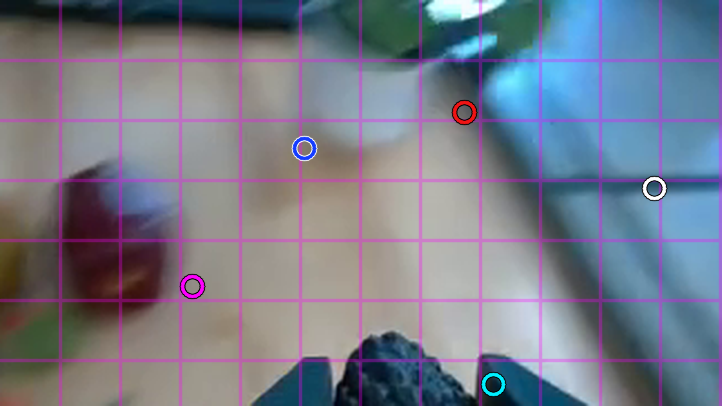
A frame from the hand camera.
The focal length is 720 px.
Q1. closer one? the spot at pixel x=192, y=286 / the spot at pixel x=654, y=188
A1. The spot at pixel x=192, y=286

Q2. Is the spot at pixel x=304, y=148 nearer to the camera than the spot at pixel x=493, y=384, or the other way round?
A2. The spot at pixel x=493, y=384

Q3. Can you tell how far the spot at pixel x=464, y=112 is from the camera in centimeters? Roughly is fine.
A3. 62 centimeters

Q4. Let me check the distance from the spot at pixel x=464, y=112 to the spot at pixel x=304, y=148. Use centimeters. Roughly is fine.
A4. 16 centimeters

